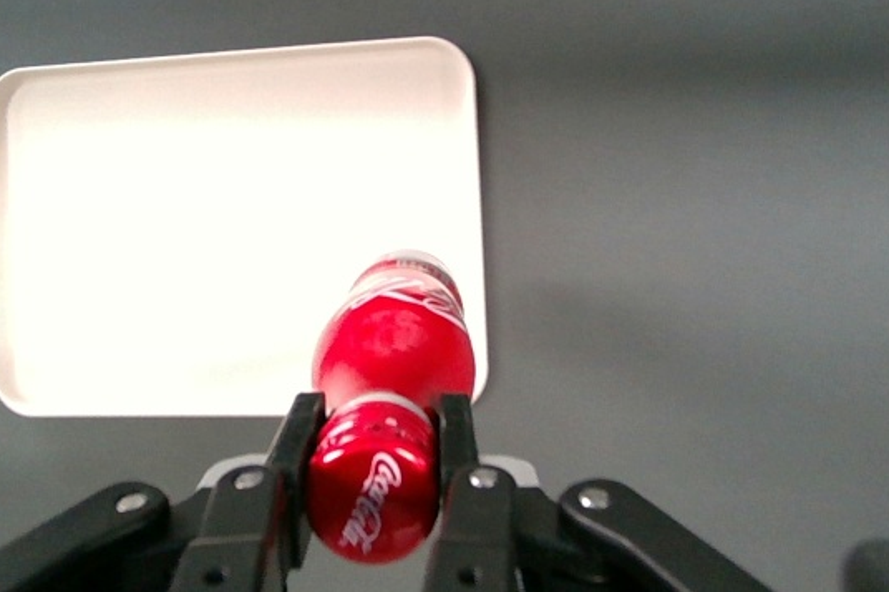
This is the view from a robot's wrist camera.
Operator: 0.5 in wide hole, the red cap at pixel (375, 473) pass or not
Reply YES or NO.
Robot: NO
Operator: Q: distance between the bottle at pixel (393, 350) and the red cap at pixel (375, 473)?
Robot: Roughly 1.6 in
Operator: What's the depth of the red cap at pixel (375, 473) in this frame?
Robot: Roughly 4.4 in
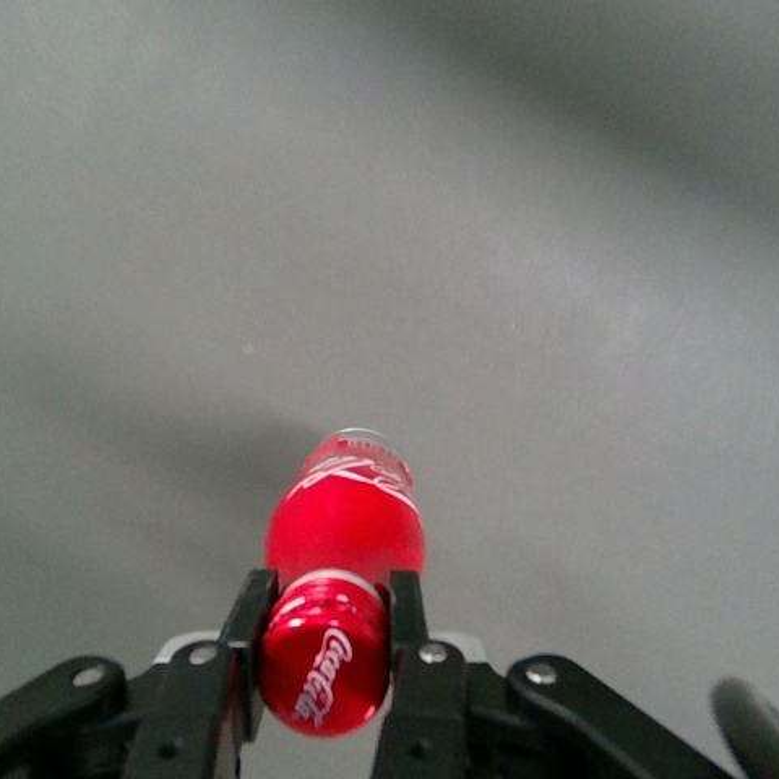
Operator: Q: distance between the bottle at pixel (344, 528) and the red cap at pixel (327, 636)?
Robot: Roughly 1.6 in
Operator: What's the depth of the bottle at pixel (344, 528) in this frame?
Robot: Roughly 5.7 in
